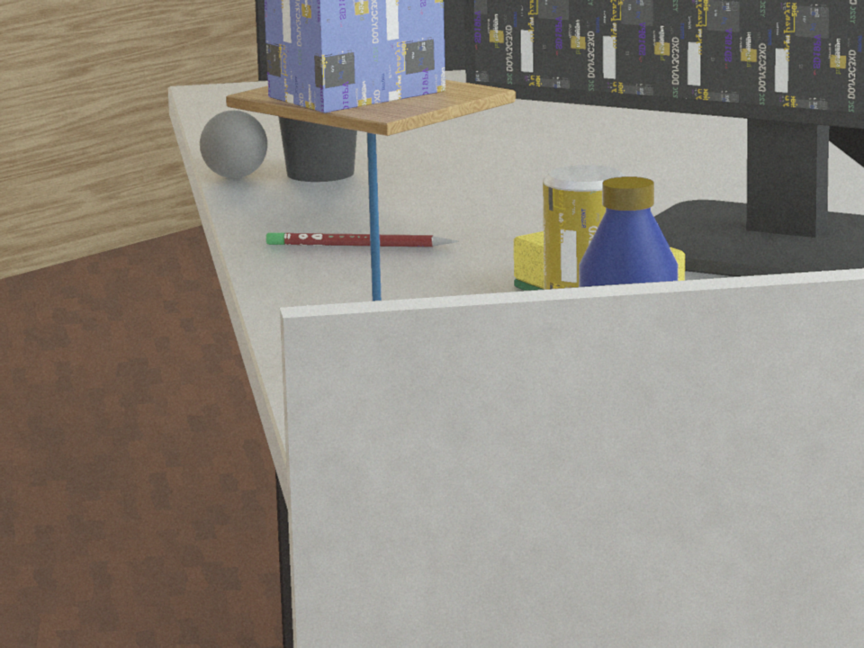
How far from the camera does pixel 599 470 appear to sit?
1552mm

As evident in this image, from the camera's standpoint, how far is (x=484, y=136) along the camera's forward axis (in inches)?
97.75

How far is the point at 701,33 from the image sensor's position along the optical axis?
6.817ft

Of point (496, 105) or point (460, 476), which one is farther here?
point (496, 105)

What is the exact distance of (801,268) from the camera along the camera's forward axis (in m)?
2.010

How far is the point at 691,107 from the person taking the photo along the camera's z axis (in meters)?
2.098

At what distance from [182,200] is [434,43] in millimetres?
3663

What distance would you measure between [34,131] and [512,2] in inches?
120.75

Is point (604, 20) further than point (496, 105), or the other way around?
point (604, 20)

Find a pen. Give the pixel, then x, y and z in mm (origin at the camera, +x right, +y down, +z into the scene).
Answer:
(355, 239), at (-58, -64, 2133)

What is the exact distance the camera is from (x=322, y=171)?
91.83 inches

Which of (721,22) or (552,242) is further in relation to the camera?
(721,22)

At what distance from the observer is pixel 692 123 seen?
251.0cm

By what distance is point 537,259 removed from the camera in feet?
6.518

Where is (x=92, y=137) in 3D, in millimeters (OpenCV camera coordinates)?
(-626, -344, 5209)

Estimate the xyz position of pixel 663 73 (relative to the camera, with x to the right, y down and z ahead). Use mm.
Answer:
(172, -186, 2100)

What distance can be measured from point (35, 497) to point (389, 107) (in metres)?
2.354

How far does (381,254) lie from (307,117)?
0.379 m
